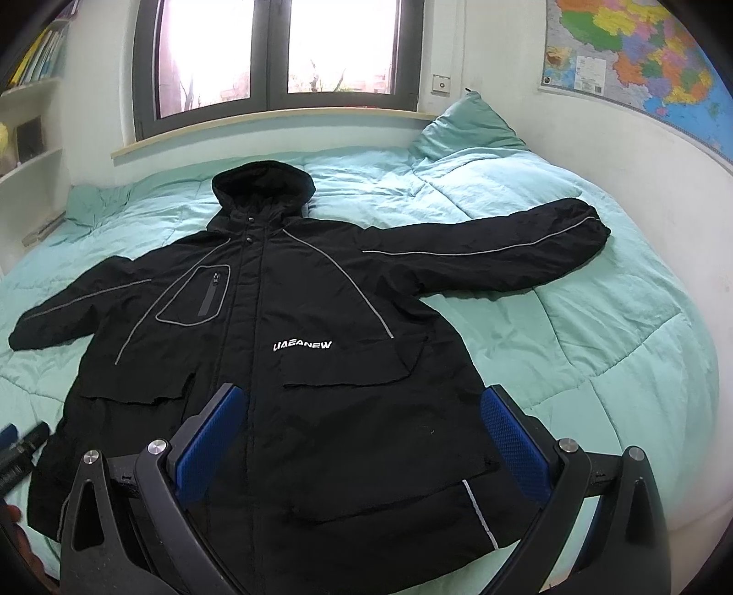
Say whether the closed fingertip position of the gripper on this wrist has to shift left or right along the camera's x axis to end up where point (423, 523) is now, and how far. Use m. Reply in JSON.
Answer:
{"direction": "right", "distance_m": 0.046}

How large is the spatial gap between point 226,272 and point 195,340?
0.16 metres

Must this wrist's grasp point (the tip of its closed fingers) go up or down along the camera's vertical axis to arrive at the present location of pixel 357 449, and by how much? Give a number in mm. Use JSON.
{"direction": "down", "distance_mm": 91}

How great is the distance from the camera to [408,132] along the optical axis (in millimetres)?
959

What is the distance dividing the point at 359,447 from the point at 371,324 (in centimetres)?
17.2

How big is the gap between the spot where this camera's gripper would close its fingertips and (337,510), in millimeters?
138

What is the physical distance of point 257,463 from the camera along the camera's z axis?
21.1cm

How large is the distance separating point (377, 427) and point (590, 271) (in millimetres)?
445

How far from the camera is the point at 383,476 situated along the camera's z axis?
204 millimetres

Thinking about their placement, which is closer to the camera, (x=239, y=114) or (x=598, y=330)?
(x=598, y=330)

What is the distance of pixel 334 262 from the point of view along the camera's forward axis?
473 mm

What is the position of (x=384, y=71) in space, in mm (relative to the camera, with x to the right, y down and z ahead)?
(87, -995, 887)

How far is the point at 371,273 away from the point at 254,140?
31.94 inches

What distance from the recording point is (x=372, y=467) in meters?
0.21

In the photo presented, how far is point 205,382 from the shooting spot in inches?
10.81

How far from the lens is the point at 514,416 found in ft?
0.28

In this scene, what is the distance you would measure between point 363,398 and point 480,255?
0.33m

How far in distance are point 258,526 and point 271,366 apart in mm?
176

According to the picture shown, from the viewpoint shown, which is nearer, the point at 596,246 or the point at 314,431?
the point at 314,431

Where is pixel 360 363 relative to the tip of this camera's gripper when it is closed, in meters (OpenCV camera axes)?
(-0.004, 0.028, 0.182)

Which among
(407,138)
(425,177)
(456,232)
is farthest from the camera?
(407,138)

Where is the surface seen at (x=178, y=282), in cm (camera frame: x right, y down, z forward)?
(-32.2, -4.1, 41.5)

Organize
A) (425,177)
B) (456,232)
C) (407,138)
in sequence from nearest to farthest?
(456,232) → (425,177) → (407,138)

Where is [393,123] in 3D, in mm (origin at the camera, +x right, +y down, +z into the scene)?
(116, -709, 929)

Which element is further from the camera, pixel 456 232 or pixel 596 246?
pixel 456 232

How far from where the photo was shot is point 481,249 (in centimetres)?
46.6

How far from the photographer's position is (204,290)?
1.326 feet
